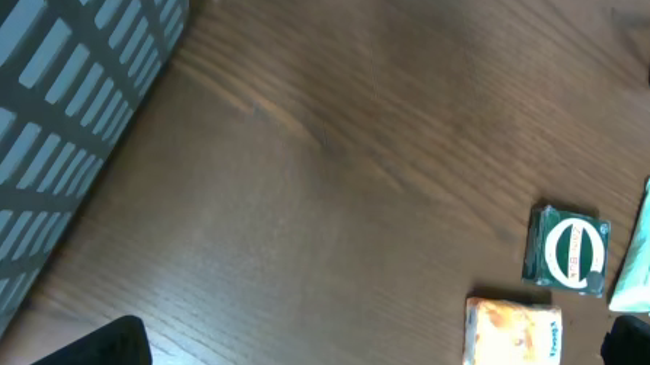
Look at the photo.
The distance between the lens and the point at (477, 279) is 377 mm.
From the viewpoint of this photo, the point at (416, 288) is 370 mm away.
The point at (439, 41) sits 399 mm from the camera.
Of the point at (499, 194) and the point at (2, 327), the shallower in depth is the point at (2, 327).
